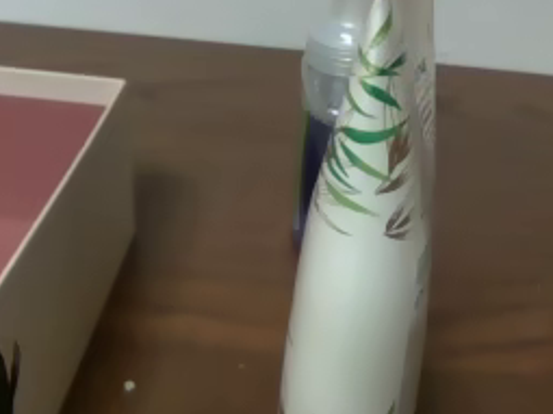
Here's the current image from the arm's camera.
Question: camera to the spot at pixel x=29, y=109 distance pls
Answer: 353 mm

Question: How far does the spot at pixel x=259, y=389 lie from the point of view of this shot?
Answer: 317 mm

Question: What's the range from the camera to the spot at pixel x=436, y=334?
Answer: 344 mm

Question: Check: the spot at pixel x=551, y=371 nearer than 150 mm to camera? Reply YES or NO.
Answer: NO

Question: Work out how far the spot at pixel x=369, y=209 is from the camera's viewpoint.
Answer: 198 mm

Question: Compute the depth of the spot at pixel x=497, y=291 in camera coordinates.
Answer: 372 mm

